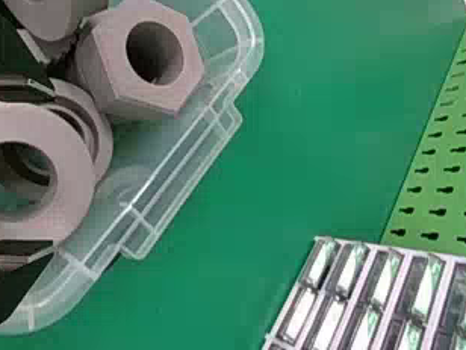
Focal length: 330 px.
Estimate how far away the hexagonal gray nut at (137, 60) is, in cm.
25.2
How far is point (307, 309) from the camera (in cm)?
42.3
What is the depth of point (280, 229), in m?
0.464
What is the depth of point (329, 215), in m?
0.521
